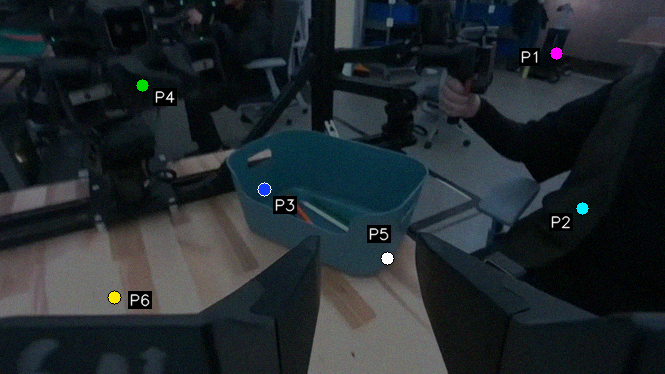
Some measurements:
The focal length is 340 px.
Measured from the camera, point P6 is 0.420 m away.
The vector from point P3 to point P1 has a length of 5.880 m.
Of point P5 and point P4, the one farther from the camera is point P5.
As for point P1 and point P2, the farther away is point P1.
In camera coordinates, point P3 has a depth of 0.593 m.
